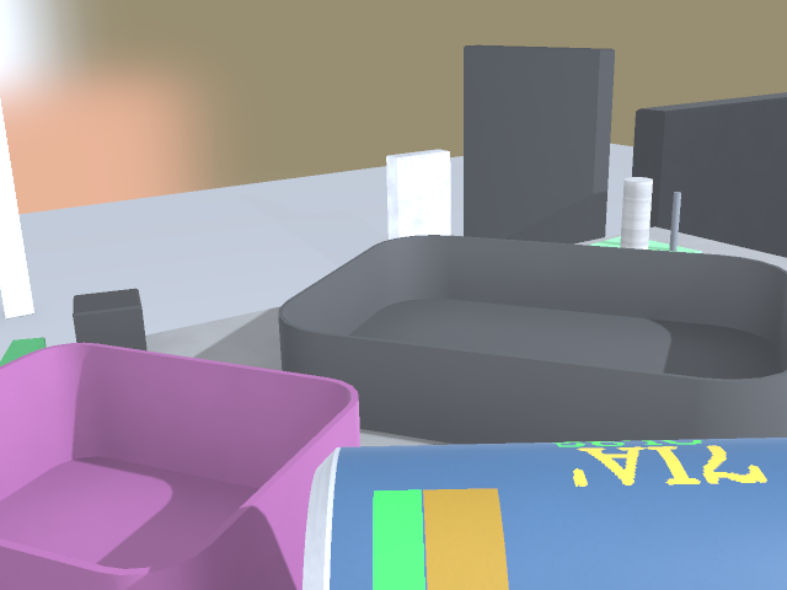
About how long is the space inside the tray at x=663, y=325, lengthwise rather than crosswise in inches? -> 7.9
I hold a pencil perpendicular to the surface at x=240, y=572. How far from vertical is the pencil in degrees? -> 90
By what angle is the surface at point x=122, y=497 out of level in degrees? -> 0
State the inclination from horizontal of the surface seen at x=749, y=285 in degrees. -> 90
